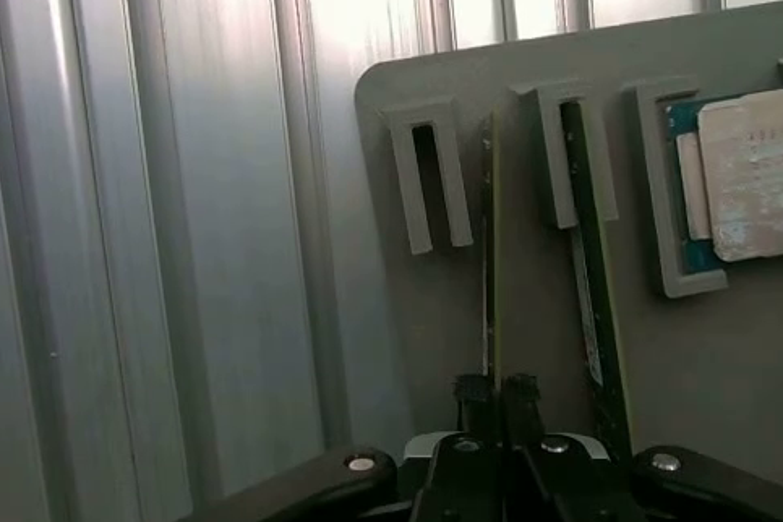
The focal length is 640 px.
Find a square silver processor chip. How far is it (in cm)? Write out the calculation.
Pixel: (775, 156)
Edge pixels: (758, 93), (781, 253)
Apparent size = √((781 − 758)² + (253 − 93)²) = 162 px
Real size ≈ 4.3 cm
Distance from the camera = focal length × real size ÷ apparent size = 640 × 4.3 ÷ 162 = 17.0 cm
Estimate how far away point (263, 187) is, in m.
0.181
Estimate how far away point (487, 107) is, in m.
0.172
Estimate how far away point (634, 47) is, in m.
0.176
